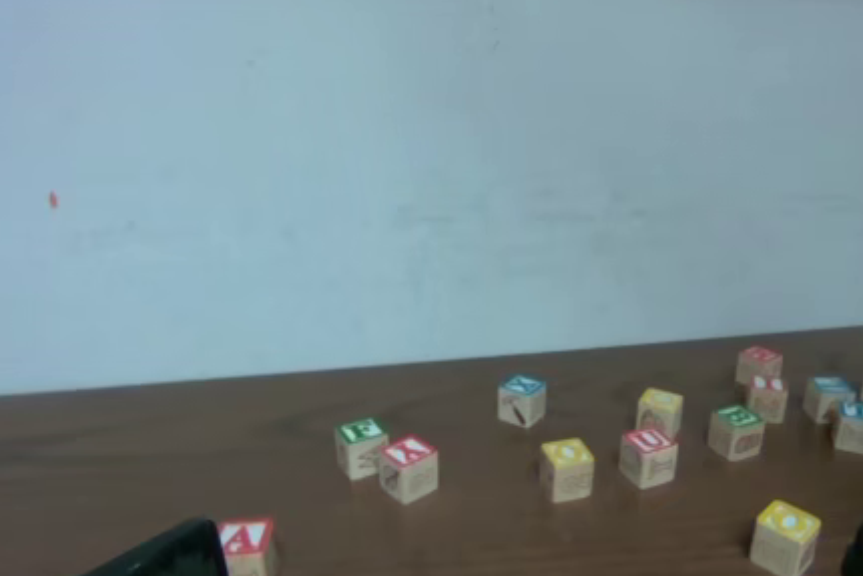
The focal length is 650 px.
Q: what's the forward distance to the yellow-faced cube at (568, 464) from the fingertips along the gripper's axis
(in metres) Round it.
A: Ignoring sideways offset, the yellow-faced cube at (568, 464) is ahead of the fingertips along the approach axis by 0.28 metres.
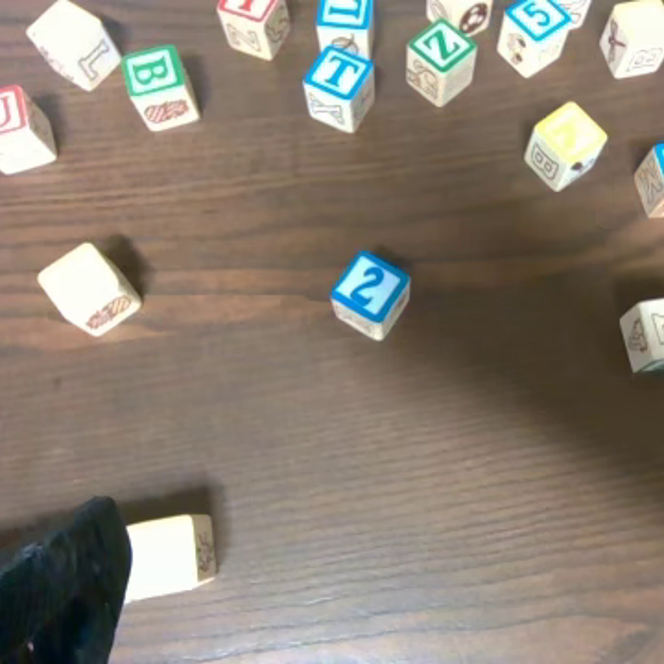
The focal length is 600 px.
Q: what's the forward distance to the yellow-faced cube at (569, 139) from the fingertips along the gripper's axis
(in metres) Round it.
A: Ignoring sideways offset, the yellow-faced cube at (569, 139) is ahead of the fingertips along the approach axis by 0.27 metres.
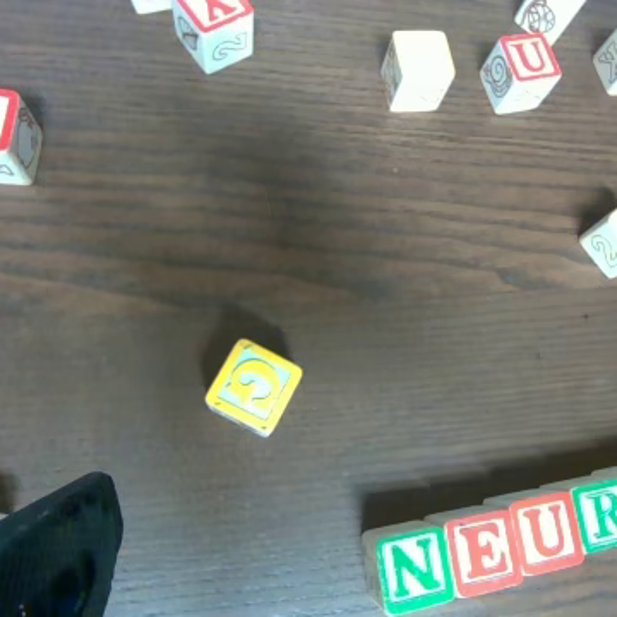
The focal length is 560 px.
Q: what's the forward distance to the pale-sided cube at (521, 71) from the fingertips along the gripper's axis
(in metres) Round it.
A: Ignoring sideways offset, the pale-sided cube at (521, 71) is ahead of the fingertips along the approach axis by 0.26 metres.
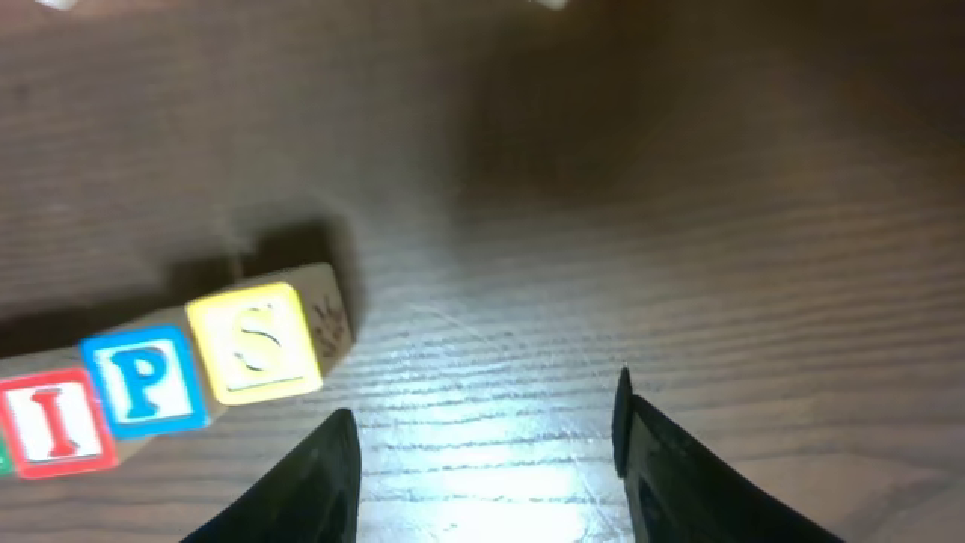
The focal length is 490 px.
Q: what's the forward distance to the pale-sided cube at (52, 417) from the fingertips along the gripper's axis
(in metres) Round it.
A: Ignoring sideways offset, the pale-sided cube at (52, 417) is ahead of the fingertips along the approach axis by 0.03 metres.
